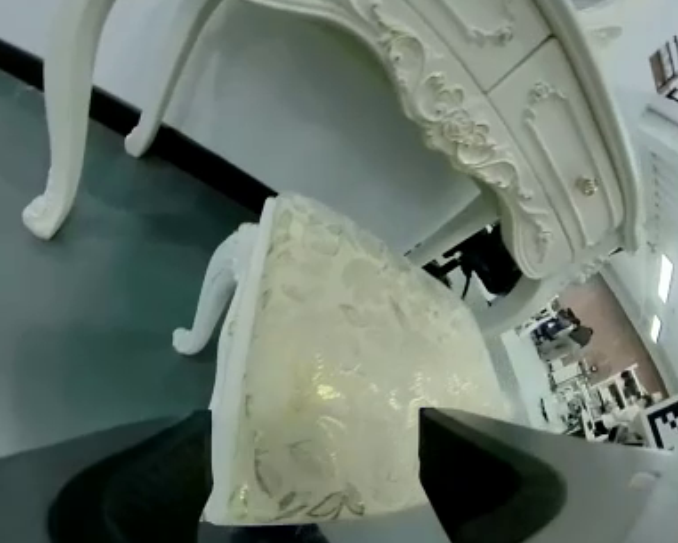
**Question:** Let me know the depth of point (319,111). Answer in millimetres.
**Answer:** 657 millimeters.

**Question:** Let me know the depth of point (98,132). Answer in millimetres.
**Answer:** 579 millimeters.

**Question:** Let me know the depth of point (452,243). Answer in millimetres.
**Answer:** 865 millimeters.

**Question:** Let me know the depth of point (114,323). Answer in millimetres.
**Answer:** 421 millimeters.

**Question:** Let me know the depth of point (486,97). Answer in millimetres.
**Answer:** 284 millimeters.

